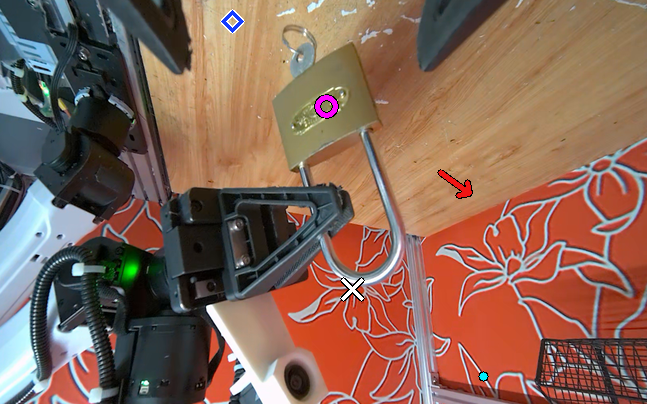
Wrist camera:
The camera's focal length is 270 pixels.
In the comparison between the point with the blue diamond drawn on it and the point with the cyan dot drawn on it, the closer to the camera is the point with the blue diamond drawn on it.
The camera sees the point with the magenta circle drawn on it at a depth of 14.5 centimetres.
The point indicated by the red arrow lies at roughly 59.4 centimetres from the camera.
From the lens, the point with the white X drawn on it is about 75.6 centimetres away.
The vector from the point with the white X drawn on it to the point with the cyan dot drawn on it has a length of 34.3 centimetres.
